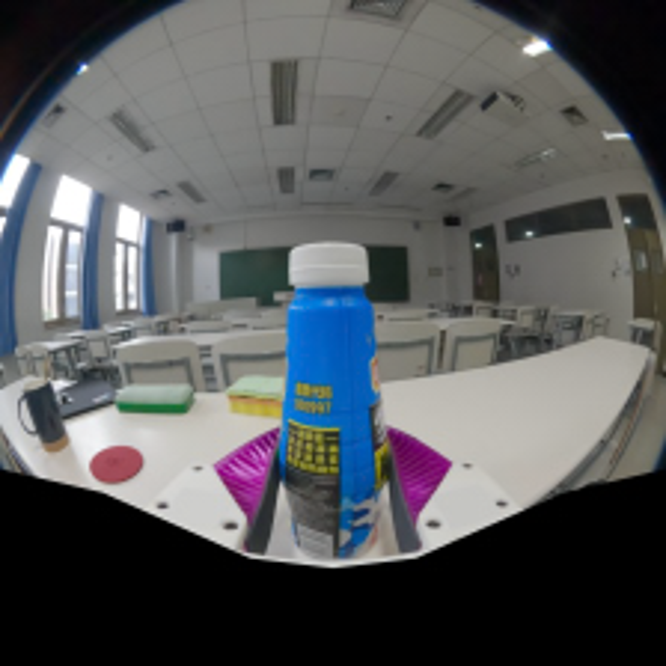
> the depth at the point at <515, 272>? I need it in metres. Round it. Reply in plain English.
In this image, the depth of the point at <515, 272> is roughly 4.87 m.
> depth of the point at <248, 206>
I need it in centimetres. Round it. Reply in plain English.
Looking through the camera, the point at <248, 206> is about 520 cm away.
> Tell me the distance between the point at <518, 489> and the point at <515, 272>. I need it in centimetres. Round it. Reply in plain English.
The point at <518, 489> and the point at <515, 272> are 642 cm apart.
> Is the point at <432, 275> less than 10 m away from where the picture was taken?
Yes.
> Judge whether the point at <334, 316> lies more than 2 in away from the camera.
Yes.
